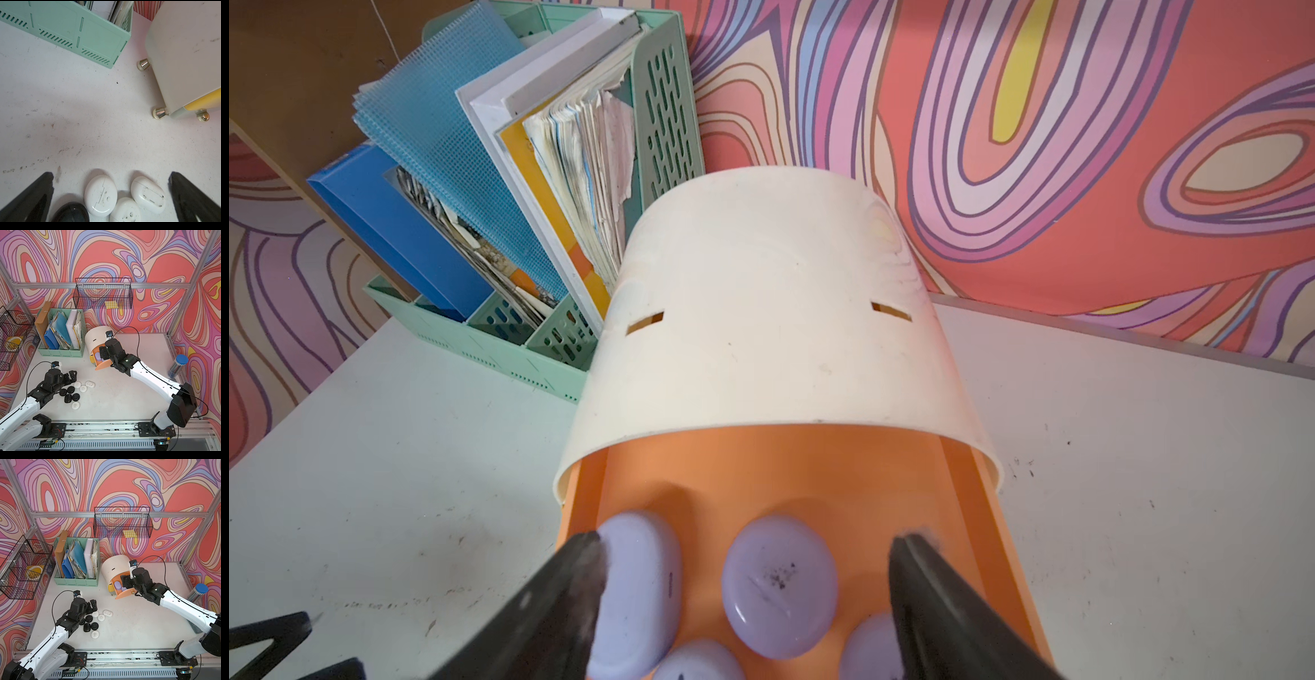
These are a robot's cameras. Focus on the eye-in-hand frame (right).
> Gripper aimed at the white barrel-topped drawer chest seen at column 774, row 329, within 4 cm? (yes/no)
yes
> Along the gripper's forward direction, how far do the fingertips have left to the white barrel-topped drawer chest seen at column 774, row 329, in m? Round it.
0.08 m
